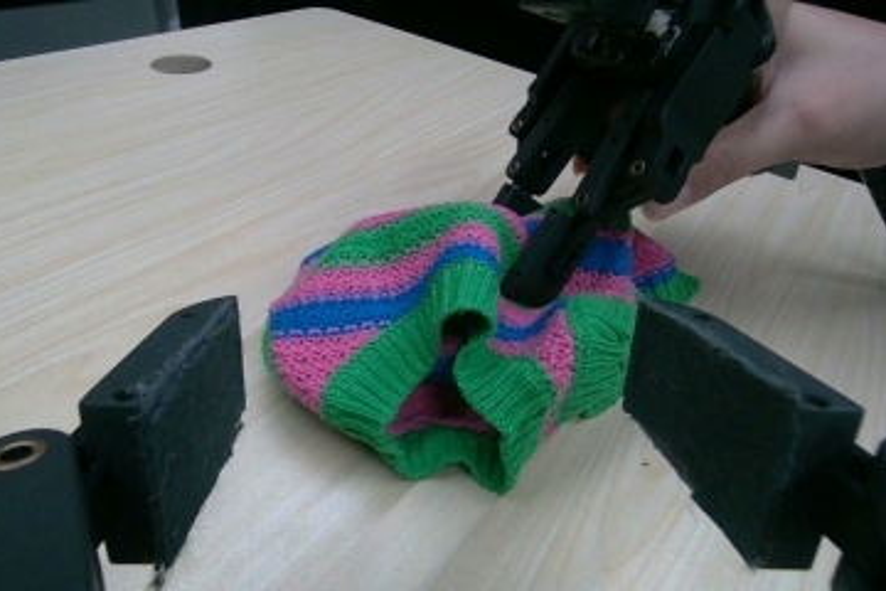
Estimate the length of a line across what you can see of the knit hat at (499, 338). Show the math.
Actual span ≈ 12.0 cm
Opposite edges: (350, 230), (599, 411)
Span in the image = √((599 - 350)² + (411 - 230)²) = 308 px
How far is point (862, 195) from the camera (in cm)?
37.5
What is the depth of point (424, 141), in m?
0.379
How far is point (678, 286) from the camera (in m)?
0.255
